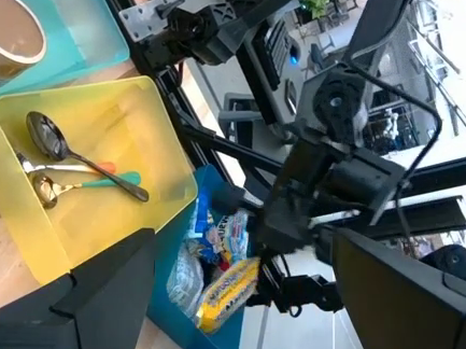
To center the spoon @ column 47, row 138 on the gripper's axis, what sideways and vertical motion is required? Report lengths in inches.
left 7.2 in / down 1.0 in
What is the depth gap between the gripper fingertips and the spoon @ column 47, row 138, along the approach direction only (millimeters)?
255 mm
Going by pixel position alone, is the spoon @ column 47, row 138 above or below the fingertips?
above
